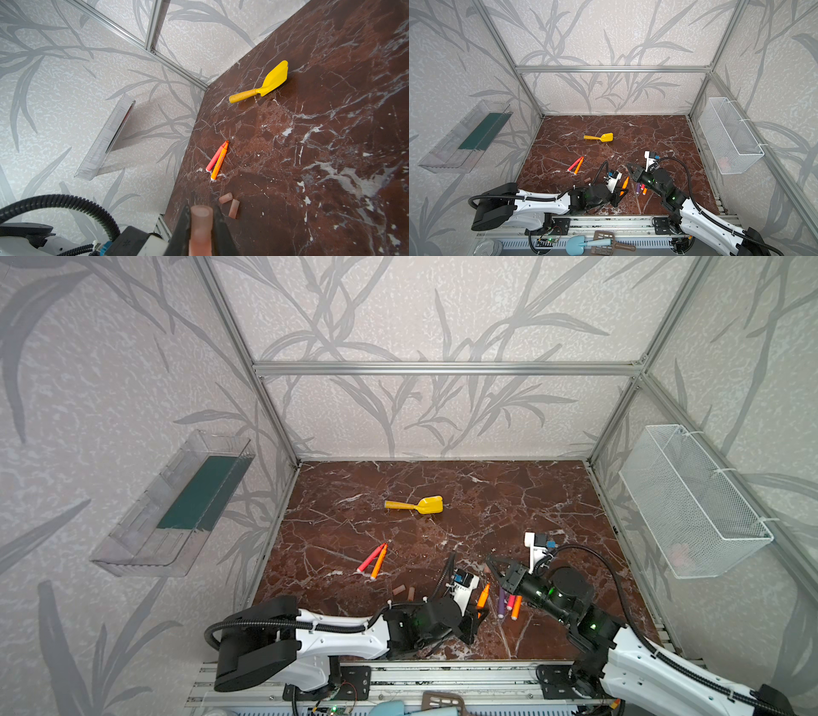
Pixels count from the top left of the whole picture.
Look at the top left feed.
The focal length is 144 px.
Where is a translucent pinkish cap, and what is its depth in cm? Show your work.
Position in the image: (200, 230)
Edge pixels: (191, 230), (211, 231)
Span in the image = √((211 - 191)² + (231 - 230)²) = 20 px
Real span ≈ 1.0 cm
Depth = focal length · real span / span in the image = 144 · 1.0 / 20 = 7.2 cm
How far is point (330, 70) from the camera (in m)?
0.271
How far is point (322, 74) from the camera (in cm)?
28.0
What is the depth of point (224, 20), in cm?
55.5
